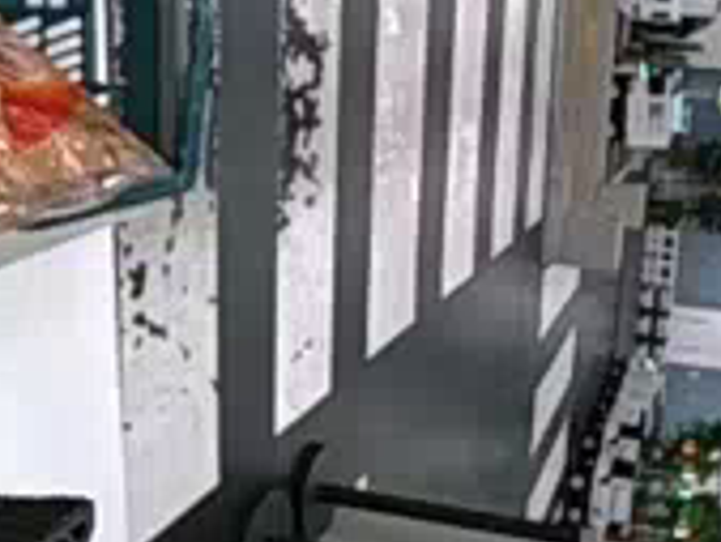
The surface at x=322, y=44 and the surface at x=582, y=228 are 4.15 meters apart.
In this image, the depth of the surface at x=6, y=458 is roughly 0.63 meters.
The camera sees the surface at x=454, y=96 at a depth of 4.11 meters.
A straight line from the surface at x=637, y=19 to the surface at x=6, y=458 would be 8.96 meters long.
Of the two, the surface at x=637, y=19 and the surface at x=582, y=228, the farther is the surface at x=637, y=19.
The range from the camera to the surface at x=522, y=360 is 6.36 meters.
From the lens, the surface at x=322, y=44 is about 2.76 meters away.
